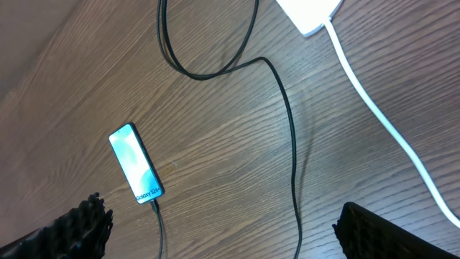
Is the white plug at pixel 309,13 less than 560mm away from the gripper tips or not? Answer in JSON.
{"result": true}
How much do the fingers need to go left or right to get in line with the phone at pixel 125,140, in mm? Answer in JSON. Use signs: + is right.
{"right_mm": -209}
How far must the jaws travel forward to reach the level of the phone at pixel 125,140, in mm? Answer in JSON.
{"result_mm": 344}
